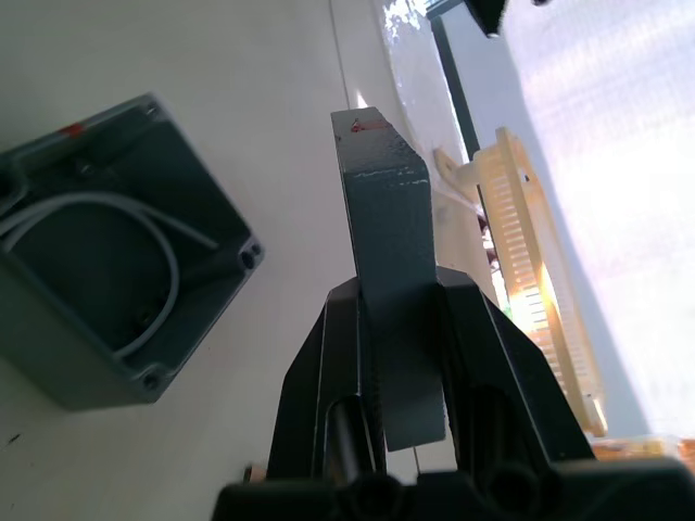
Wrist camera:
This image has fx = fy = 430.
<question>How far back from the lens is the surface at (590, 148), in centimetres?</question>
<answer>85.8 cm</answer>
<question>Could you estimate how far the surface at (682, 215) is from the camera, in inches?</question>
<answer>30.9 in</answer>
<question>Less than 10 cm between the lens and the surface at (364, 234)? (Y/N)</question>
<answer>Y</answer>
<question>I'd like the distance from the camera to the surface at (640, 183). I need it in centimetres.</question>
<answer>81.7 cm</answer>
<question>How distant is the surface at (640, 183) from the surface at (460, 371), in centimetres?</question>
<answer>94.9 cm</answer>
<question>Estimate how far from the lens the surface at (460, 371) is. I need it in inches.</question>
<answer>2.6 in</answer>
